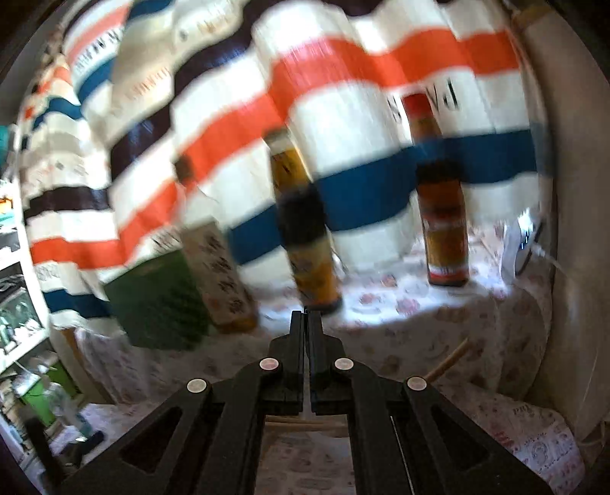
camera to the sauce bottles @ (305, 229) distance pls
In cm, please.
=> 27.3 centimetres.
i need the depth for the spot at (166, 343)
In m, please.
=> 0.300 metres.
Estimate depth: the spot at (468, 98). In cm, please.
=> 16.6 centimetres.
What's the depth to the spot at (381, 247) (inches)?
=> 8.9 inches.
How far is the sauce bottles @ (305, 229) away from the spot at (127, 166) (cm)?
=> 31.4 centimetres.
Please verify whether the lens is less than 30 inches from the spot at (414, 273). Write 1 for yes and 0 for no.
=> 1
